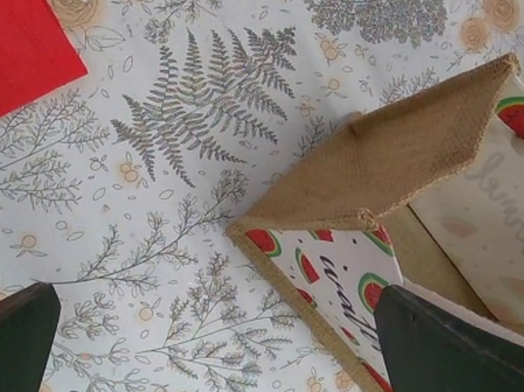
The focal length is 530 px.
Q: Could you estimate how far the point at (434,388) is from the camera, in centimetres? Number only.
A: 11.1
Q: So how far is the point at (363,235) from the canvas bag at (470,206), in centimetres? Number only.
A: 17.0
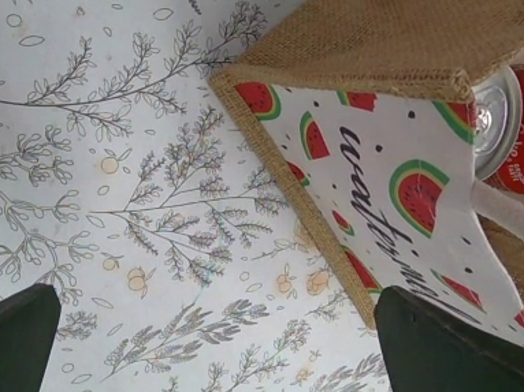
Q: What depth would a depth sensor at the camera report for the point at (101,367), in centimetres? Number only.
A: 29.7
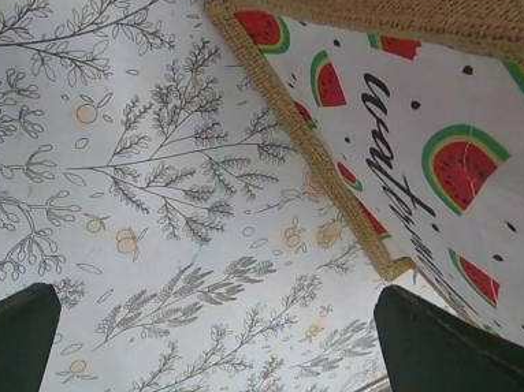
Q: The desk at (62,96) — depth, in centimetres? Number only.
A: 22.7
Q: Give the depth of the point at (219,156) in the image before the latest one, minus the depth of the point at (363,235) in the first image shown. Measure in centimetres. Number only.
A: 5.3
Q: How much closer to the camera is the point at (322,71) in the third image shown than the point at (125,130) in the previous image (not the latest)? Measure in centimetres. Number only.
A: 5.3
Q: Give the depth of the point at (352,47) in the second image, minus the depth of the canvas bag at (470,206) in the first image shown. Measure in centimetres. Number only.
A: -12.1
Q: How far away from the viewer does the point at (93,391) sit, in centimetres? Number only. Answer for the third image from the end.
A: 33.5
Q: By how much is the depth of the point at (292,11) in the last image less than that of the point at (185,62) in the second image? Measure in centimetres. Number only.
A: 7.7
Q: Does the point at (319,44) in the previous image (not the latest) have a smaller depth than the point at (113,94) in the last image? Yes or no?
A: No.
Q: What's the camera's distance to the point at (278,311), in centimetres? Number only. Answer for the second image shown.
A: 35.0
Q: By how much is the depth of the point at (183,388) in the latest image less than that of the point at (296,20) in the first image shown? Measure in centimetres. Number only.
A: 9.8
